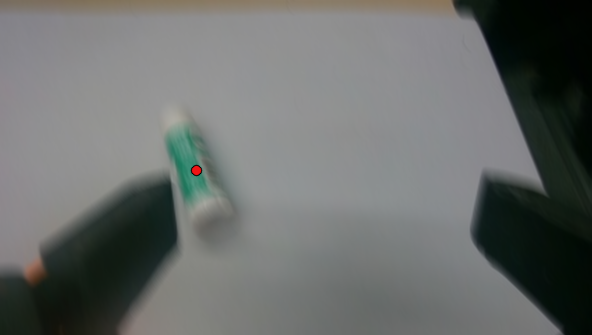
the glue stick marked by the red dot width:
1 inch
